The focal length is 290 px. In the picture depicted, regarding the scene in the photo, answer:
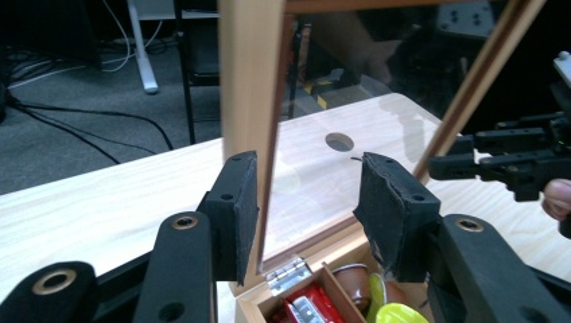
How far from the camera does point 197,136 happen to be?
138.2cm

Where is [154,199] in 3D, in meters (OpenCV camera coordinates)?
(-0.164, 0.048, 0.365)

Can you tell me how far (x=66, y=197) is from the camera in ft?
1.146

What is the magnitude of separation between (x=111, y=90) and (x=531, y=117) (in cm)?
174.5

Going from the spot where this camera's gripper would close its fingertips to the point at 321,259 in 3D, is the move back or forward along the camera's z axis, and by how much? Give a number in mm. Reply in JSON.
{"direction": "forward", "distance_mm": 145}

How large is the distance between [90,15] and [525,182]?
2.120 meters

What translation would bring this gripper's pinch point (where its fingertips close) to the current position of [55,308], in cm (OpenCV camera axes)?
(-4.7, 1.7, -6.6)

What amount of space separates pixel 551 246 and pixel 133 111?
1.579m

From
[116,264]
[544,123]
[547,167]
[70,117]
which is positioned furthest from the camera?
[70,117]

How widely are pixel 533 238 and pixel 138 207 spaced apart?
1.741ft

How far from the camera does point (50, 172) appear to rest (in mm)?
1120

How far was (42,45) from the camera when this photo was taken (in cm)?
147.3

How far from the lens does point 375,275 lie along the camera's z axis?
0.923 ft

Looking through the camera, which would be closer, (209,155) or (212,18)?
(209,155)

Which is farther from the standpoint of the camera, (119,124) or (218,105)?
(218,105)

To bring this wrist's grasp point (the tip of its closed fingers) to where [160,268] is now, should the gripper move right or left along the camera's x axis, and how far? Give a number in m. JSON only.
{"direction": "left", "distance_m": 0.033}

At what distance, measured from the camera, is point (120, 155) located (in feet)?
4.074

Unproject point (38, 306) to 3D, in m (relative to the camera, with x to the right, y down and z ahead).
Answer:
(-0.041, 0.024, 0.048)

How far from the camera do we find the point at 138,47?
1662 mm

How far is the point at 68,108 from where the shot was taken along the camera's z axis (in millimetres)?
1393

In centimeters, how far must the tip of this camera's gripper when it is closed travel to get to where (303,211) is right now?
13.2

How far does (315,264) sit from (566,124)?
0.780 ft

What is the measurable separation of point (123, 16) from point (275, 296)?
203.5cm

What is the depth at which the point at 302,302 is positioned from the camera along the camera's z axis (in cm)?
24.5

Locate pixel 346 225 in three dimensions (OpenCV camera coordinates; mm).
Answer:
(57, 60, 273)

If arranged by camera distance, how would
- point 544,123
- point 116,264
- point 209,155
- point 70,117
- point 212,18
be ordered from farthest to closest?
point 212,18 → point 70,117 → point 209,155 → point 116,264 → point 544,123

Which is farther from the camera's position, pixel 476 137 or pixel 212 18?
pixel 212 18
